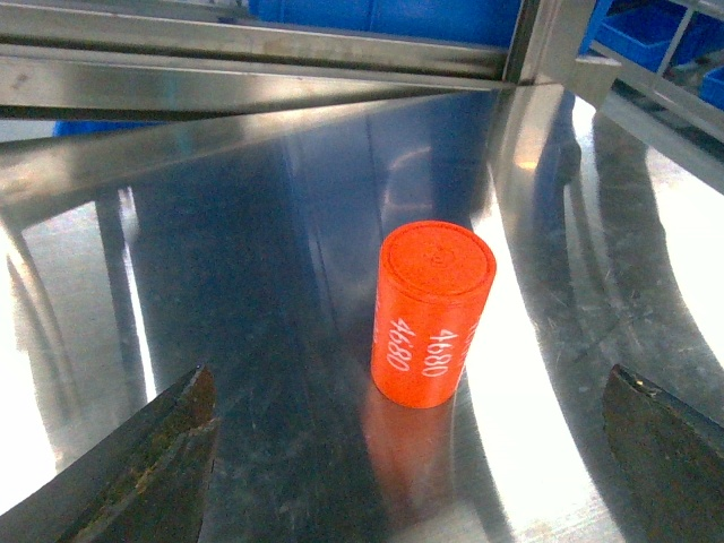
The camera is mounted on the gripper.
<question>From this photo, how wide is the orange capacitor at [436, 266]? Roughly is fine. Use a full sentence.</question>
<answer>The orange capacitor at [436, 266] has a width of 2 inches.</answer>
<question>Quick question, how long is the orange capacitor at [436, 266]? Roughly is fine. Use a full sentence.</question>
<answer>The length of the orange capacitor at [436, 266] is about 4 inches.</answer>
